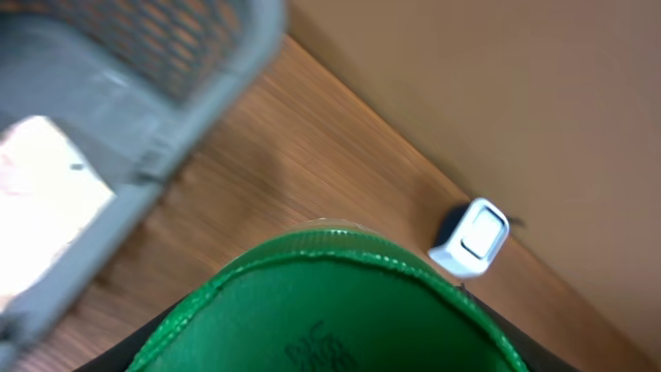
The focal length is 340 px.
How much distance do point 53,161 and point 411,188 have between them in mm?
515

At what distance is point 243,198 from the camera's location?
0.479m

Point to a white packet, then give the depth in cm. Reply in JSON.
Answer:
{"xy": [40, 177], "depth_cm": 32.8}

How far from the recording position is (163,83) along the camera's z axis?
15.52 inches

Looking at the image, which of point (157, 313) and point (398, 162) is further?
point (398, 162)

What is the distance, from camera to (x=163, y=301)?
0.410 metres

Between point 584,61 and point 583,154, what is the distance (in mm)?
158

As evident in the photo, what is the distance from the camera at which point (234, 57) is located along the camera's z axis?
217mm

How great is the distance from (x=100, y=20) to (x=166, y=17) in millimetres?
113

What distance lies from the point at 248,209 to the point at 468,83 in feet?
1.207

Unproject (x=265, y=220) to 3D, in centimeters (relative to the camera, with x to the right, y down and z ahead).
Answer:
(-9.5, 4.9, 48.7)

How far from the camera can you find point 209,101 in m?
0.198

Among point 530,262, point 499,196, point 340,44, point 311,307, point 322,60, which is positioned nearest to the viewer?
point 311,307

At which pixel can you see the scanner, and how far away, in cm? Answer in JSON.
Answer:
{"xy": [469, 238], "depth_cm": 56.1}

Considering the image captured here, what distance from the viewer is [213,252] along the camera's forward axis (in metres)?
0.446

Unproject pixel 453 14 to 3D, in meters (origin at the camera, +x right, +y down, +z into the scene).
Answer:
(0.153, -0.215, 0.416)

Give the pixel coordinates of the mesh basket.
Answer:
[103, 103]

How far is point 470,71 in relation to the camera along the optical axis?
1.543 feet

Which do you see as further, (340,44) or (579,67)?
(340,44)

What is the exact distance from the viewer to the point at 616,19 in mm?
336
